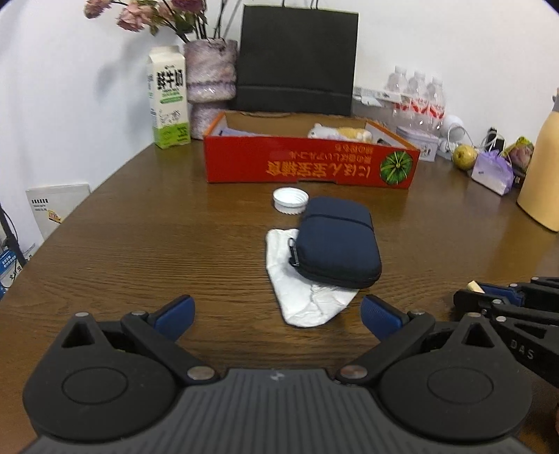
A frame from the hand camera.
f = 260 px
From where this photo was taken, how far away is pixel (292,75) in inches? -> 19.2
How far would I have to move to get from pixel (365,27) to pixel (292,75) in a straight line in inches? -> 10.9
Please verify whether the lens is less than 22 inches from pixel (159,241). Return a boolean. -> True
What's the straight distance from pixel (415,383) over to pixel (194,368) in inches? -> 2.2
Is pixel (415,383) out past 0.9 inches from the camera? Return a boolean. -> True
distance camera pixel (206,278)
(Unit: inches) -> 8.3
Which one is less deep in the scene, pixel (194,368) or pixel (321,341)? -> pixel (194,368)
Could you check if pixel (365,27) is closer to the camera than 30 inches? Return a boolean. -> True
